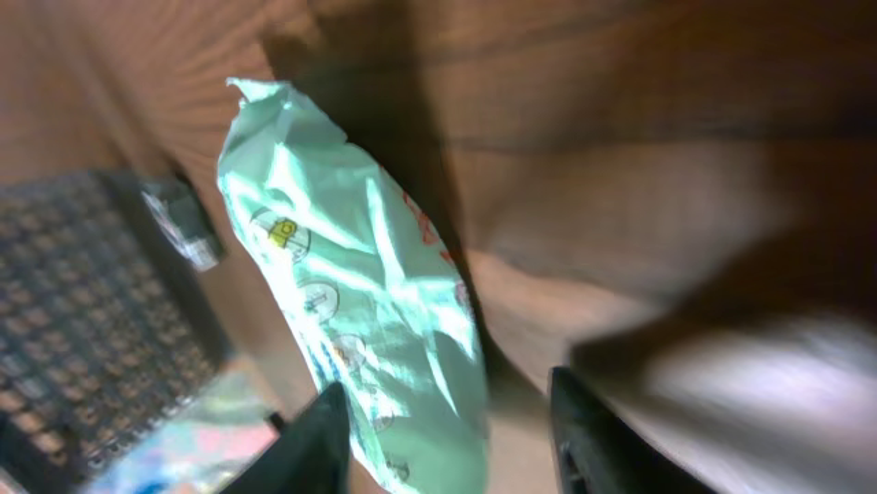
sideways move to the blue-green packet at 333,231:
0.022 m left.
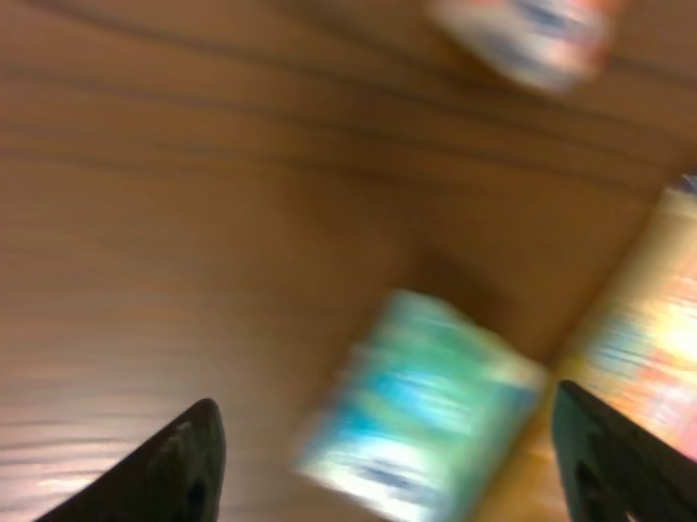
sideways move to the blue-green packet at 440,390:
0.023 m right.
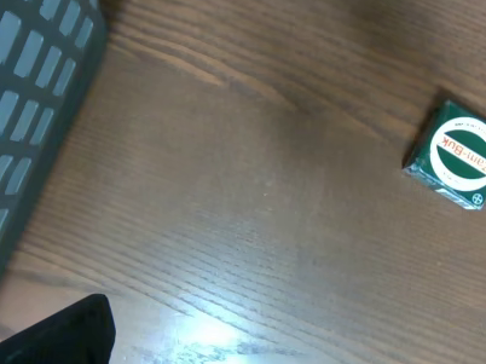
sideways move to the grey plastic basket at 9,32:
0.147 m left.
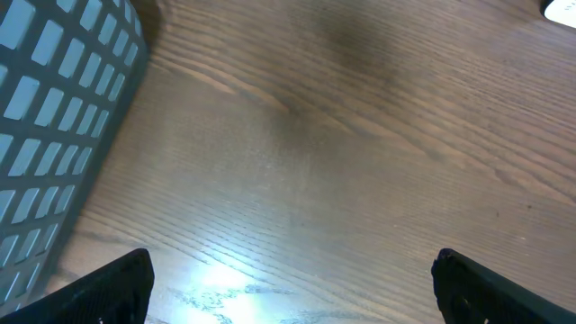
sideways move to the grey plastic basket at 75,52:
0.147 m left.
